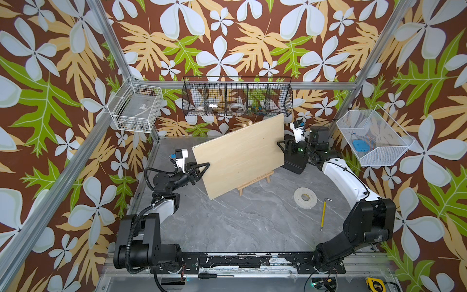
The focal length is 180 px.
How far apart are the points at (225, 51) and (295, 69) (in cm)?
36.4
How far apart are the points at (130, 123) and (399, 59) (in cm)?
116.1
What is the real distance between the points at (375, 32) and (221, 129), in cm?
90.5
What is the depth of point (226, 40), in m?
0.794
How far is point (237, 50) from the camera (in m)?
0.830
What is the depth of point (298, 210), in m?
0.912
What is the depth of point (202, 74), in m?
0.920
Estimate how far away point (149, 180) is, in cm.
102.0
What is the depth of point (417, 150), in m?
0.640
